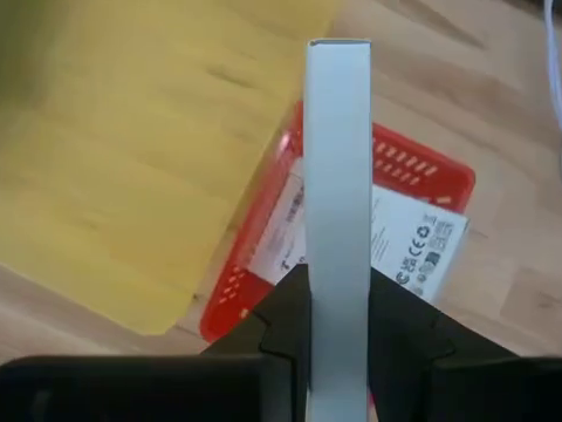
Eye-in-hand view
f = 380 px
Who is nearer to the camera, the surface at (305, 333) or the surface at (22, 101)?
The surface at (305, 333).
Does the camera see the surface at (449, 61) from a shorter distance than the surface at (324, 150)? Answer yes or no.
No.
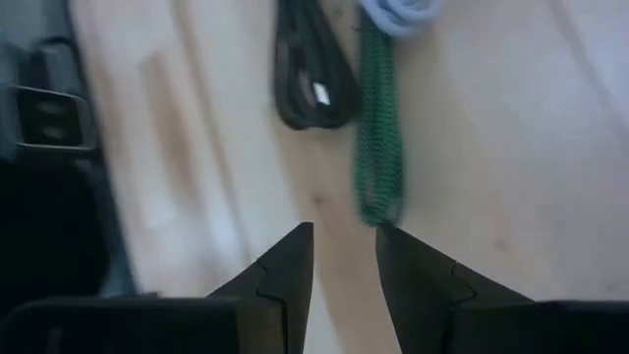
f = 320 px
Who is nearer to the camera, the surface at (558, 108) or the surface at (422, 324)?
The surface at (422, 324).
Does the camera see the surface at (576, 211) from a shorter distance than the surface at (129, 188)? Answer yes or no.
Yes.
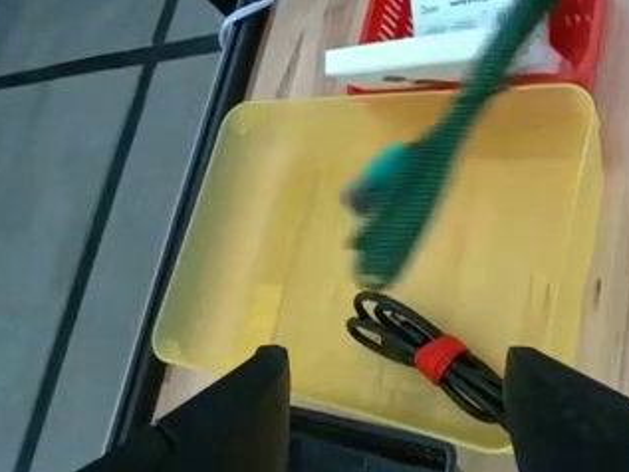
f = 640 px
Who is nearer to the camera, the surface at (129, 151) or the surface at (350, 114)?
The surface at (350, 114).
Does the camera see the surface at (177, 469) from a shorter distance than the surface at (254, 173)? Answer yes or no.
Yes.
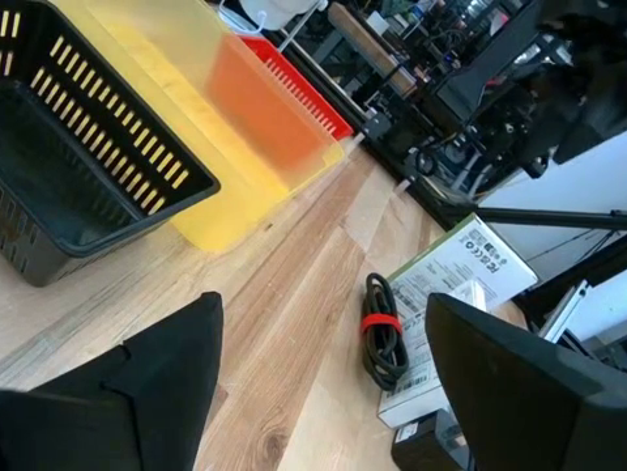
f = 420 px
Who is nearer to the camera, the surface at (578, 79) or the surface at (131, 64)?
The surface at (131, 64).
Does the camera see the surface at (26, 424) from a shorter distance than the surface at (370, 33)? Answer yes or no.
Yes.
